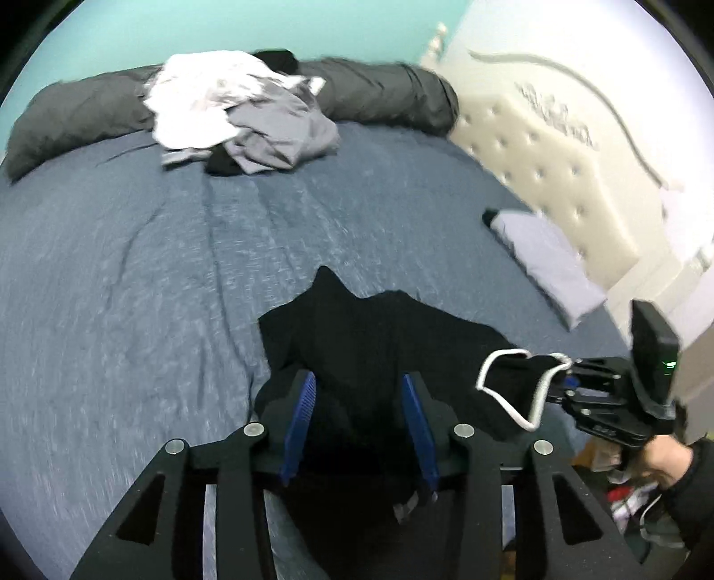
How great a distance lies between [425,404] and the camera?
9.3 cm

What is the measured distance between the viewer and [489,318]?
0.462 m

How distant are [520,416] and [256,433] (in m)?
0.183

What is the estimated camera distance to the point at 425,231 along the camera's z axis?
56.2cm

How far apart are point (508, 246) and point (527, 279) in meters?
0.099

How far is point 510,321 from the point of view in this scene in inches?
18.53

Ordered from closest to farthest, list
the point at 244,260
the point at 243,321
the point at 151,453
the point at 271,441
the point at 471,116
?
1. the point at 271,441
2. the point at 151,453
3. the point at 243,321
4. the point at 244,260
5. the point at 471,116

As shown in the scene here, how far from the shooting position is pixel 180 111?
46.2 centimetres

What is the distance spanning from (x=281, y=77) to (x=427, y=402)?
960mm

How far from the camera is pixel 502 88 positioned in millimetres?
696

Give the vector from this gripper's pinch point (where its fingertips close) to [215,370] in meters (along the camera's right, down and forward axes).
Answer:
(-0.161, 0.041, 0.147)

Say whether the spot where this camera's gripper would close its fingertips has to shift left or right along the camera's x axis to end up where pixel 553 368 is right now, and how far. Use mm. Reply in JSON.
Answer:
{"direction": "right", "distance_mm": 177}

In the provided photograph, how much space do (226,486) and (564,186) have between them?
1.030 meters

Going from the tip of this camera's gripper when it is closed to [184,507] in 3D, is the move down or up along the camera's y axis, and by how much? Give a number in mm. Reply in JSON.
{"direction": "down", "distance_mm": 20}

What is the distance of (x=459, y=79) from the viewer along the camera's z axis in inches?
32.63

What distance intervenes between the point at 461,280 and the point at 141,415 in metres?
0.549

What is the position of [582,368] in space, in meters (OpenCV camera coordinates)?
(0.240, 0.070, 0.216)

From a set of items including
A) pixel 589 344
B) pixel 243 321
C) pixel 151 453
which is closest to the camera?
pixel 151 453

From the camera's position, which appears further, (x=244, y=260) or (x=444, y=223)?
(x=444, y=223)

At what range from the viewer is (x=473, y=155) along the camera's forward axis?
0.933m

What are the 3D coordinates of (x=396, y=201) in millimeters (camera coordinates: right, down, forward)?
(89, -235, 603)

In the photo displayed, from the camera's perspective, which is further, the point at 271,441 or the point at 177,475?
the point at 271,441

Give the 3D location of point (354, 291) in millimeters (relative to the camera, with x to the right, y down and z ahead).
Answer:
(-4, -18, 412)

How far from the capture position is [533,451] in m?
0.061

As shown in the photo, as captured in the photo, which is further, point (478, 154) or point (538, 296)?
point (478, 154)

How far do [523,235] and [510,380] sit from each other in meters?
0.524

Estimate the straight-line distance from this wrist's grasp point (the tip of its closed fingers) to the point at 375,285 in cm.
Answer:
31.0
